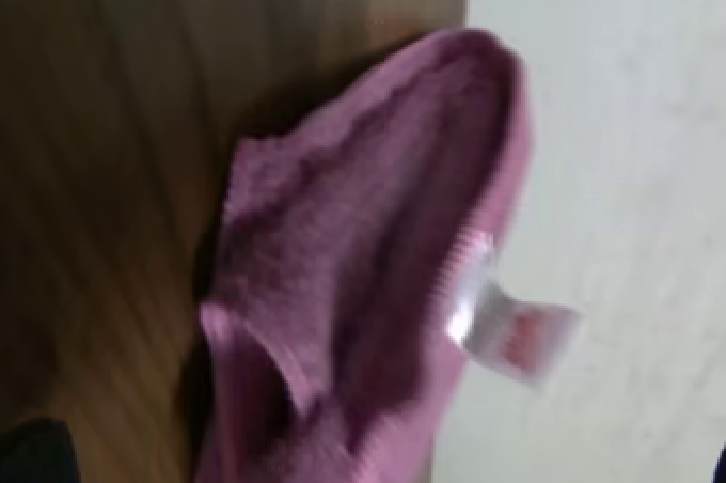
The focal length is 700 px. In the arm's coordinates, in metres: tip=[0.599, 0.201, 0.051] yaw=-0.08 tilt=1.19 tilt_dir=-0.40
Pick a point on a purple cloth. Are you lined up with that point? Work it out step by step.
Purple cloth: pixel (372, 197)
Where the gripper would land if it went straight down: (59, 322)
Gap right in the picture: about 0.053 m
Gap up in the picture: about -0.005 m (measured parallel to the ground, though from here the point appears above the landing spot)
Picture right, in the arm's axes = (cos(yaw), sin(yaw)) = (cos(-0.08), sin(-0.08)) = (0.997, -0.080)
Picture up, in the arm's axes = (-sin(yaw), cos(yaw)) = (0.080, 0.997)
Move = gap right * picture right + gap up * picture up = 0.053 * (0.997, -0.080) + (-0.005) * (0.080, 0.997) = (0.052, -0.009) m
Target = tip + move = (0.599, 0.201) + (0.052, -0.009) = (0.651, 0.192) m
Length of the move = sqrt(0.052^2 + (-0.009)^2) = 0.053 m
Lined up (within 0.02 m)? 0.053 >= 0.02, so no
